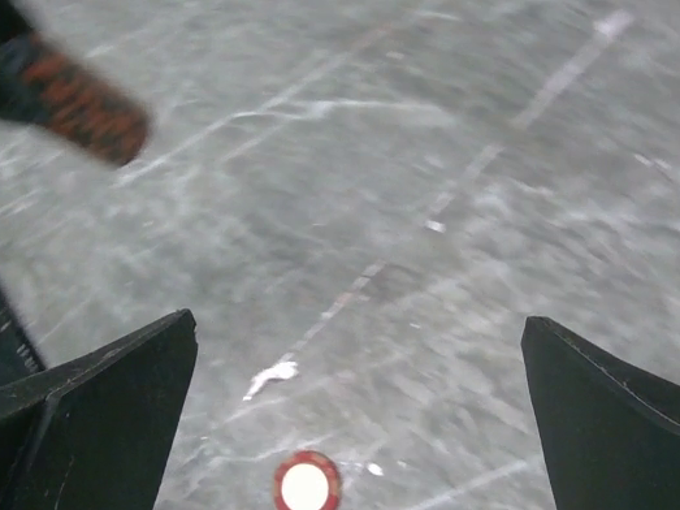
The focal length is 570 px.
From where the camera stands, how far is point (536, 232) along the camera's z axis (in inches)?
12.35

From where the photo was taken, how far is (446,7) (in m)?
0.379

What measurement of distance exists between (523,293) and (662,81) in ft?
0.486

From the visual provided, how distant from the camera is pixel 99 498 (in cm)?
10.4

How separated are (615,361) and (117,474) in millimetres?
98

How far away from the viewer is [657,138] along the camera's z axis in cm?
30.5

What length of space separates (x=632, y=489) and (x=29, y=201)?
48.5 cm

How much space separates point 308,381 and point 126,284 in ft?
0.515

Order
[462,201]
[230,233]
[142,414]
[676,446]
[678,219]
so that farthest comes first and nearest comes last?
[230,233] → [462,201] → [678,219] → [142,414] → [676,446]

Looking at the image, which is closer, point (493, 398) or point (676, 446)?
point (676, 446)

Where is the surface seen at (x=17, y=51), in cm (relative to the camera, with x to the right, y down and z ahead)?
(-13.7, -8.6, 24.8)

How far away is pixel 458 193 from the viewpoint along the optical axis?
337 mm

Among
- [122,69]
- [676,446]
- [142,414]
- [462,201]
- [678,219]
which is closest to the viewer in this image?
[676,446]

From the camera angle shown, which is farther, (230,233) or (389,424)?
(230,233)

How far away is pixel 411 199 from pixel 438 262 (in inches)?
1.75

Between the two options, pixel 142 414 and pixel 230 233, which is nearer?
pixel 142 414

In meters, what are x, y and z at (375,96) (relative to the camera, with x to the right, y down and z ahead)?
(0.024, -0.106, 0.378)

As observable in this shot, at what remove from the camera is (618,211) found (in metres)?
0.301

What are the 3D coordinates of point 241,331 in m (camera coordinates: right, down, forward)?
(-0.062, 0.048, 0.362)

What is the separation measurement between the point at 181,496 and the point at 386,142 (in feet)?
0.826

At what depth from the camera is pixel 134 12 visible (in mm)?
486

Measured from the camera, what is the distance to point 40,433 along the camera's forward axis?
0.086 m

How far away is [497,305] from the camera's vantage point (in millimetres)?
310
